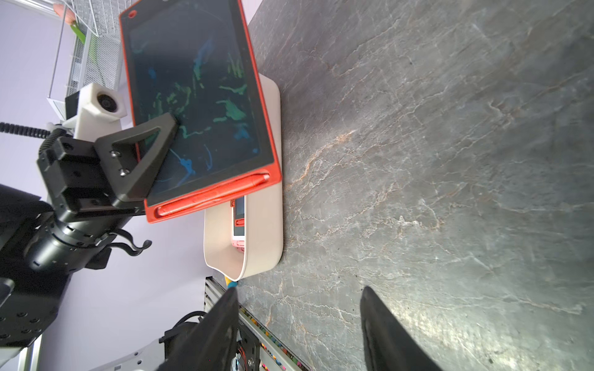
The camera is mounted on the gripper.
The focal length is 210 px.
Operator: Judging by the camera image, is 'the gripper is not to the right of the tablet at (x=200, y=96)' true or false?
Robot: false
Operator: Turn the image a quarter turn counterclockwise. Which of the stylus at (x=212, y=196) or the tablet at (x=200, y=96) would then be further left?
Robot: the tablet
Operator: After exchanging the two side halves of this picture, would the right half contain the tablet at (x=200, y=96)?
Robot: yes
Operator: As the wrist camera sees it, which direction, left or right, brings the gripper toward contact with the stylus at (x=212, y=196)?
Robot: left
